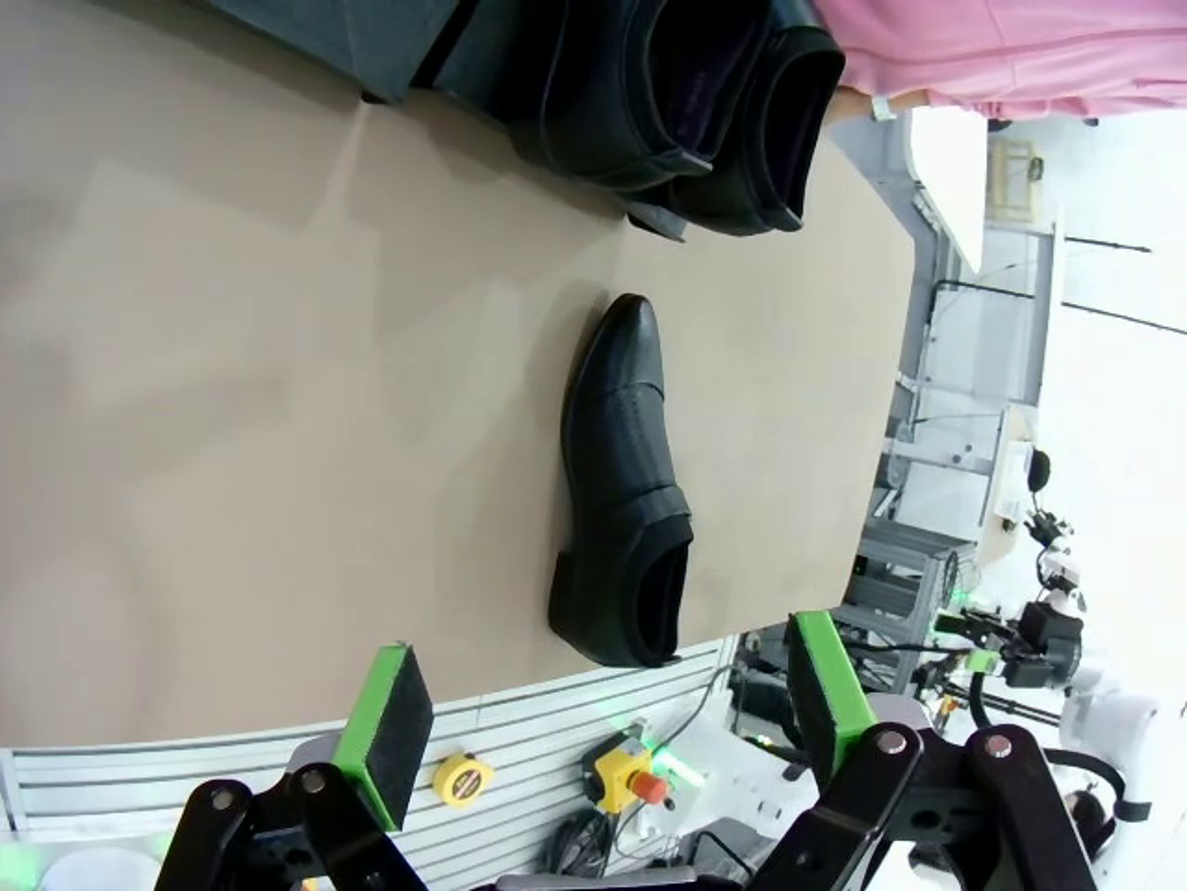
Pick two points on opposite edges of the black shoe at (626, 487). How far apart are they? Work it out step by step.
Physical span ≈ 26.9 cm
Edges: (614, 665), (640, 297)
Span in pixels = √((640 - 614)² + (665 - 297)²) = 369 px
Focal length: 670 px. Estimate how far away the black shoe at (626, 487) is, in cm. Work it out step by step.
Depth = focal length × physical span / span in pixels = 670 × 26.9 / 369 = 48.8 cm
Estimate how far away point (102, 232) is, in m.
0.239
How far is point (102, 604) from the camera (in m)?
0.271
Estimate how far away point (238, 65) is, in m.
0.263
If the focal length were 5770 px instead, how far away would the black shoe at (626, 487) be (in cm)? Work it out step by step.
Depth = focal length × physical span / span in pixels = 5770 × 26.9 / 369 = 420.6 cm
